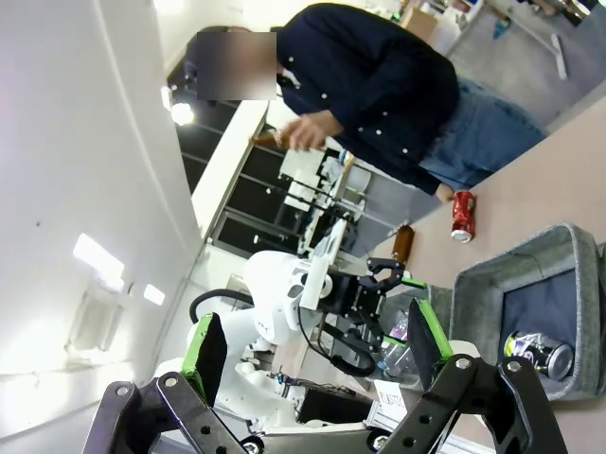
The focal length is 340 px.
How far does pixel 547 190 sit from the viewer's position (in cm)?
53.8

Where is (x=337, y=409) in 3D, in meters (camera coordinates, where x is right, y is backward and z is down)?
(0.215, -1.959, 1.089)

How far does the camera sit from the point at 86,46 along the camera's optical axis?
59.38 inches

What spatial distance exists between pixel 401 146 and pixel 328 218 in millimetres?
3454

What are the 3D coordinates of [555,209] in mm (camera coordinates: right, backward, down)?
(453, -505, -44)

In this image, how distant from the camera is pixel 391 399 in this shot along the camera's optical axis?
71.2 cm

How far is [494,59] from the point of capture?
96.26 inches

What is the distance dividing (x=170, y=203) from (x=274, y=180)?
8.152 feet

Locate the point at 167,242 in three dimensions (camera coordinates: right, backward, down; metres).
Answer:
(-1.701, -4.120, 0.110)

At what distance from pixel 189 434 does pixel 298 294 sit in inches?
18.44

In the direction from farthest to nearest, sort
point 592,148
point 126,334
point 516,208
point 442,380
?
1. point 126,334
2. point 516,208
3. point 592,148
4. point 442,380

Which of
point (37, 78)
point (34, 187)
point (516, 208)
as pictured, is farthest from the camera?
point (34, 187)

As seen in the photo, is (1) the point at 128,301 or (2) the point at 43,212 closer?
(2) the point at 43,212

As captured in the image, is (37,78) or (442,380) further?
(37,78)

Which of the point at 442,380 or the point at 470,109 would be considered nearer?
the point at 442,380

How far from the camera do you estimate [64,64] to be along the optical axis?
1402 mm

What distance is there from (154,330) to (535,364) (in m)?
4.797

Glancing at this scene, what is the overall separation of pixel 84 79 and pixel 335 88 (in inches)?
64.92

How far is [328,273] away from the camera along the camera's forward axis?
53.5 centimetres

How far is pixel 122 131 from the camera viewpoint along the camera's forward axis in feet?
7.494

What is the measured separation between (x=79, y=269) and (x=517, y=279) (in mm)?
2705

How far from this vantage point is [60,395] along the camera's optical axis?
210.3 centimetres

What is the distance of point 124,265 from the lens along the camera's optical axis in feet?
10.004
